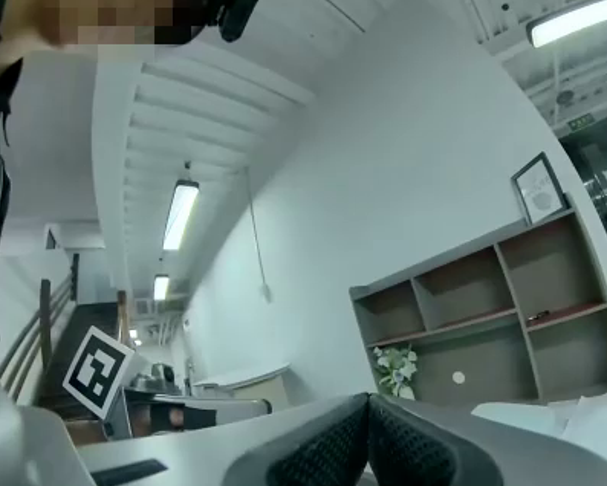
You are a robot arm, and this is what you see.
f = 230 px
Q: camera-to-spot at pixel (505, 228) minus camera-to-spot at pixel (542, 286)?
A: Around 12.2 centimetres
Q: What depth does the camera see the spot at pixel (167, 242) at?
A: Around 243.0 centimetres
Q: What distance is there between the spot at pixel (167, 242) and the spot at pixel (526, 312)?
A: Around 290.2 centimetres
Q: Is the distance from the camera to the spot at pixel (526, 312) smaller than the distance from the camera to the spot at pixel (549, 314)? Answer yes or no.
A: No
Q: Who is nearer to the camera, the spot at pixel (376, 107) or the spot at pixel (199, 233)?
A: The spot at pixel (376, 107)
